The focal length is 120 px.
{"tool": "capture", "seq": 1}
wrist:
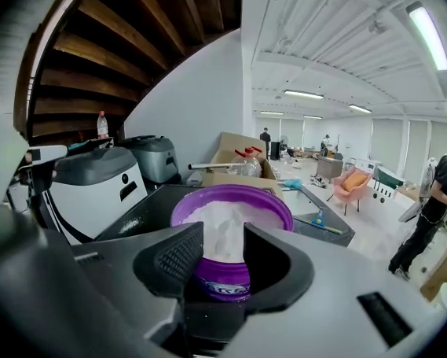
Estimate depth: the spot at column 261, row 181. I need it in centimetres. Its depth is about 77 centimetres.
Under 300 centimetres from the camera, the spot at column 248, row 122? yes
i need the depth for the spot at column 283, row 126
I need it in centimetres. It's roughly 466 centimetres from the lens.
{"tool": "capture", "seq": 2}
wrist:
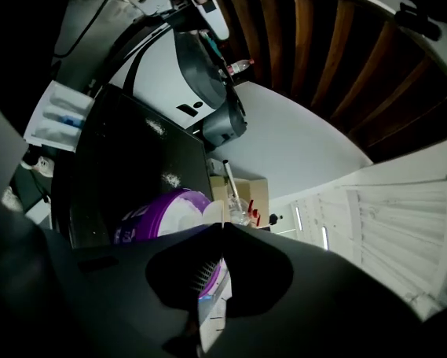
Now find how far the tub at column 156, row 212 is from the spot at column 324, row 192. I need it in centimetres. I get 356 centimetres.
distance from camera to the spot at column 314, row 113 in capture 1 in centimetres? The depth is 390 centimetres.
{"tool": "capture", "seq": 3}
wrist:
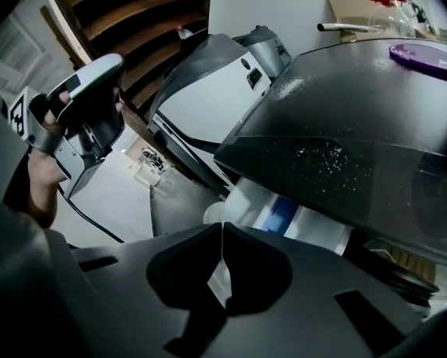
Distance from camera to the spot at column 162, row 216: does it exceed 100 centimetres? yes
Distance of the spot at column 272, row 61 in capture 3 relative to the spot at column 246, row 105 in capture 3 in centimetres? 64 centimetres or so.
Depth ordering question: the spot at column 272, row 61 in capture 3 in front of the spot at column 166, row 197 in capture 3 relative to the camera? yes
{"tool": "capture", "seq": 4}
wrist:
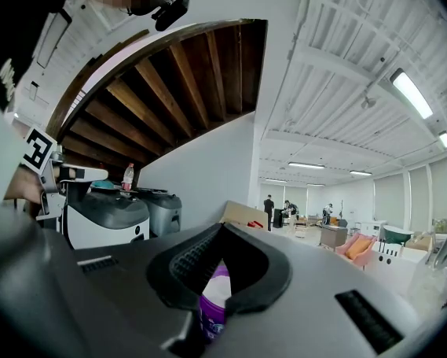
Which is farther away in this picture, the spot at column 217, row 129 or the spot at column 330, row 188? The spot at column 330, row 188 is the more distant one.
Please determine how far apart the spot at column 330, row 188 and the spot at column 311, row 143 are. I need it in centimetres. Straight line: 411 centimetres.
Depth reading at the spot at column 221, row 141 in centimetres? 162 centimetres, roughly.
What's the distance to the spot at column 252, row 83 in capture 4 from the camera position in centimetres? About 115 centimetres.
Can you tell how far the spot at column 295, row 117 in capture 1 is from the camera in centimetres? 442 centimetres from the camera.
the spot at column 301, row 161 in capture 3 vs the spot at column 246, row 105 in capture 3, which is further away The spot at column 246, row 105 in capture 3 lies farther out.
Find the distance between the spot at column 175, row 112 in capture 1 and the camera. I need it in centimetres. It's roughly 124 centimetres from the lens.
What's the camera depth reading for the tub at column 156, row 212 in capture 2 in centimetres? Depth: 13 centimetres.
